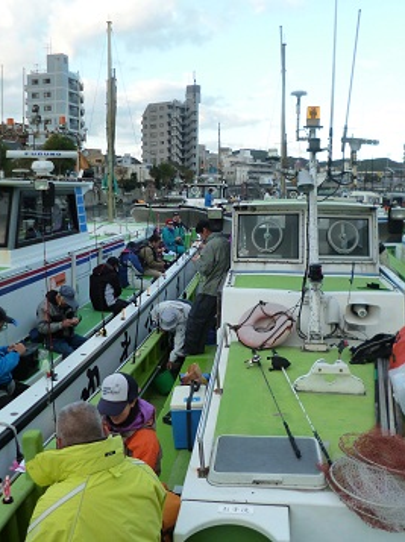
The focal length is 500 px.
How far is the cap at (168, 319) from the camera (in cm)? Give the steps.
Opposite edges: (168, 306), (168, 330)
Actual span ≈ 25.4 cm
Span in the image = 330 - 306 = 24 px
Depth = focal length × actual span / span in the image = 500 × 25.4 / 24 = 529.2 cm
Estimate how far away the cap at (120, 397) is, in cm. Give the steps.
Opposite edges: (117, 372), (117, 415)
Actual span ≈ 21.8 cm
Span in the image = 415 - 372 = 43 px
Depth = focal length × actual span / span in the image = 500 × 21.8 / 43 = 253.5 cm
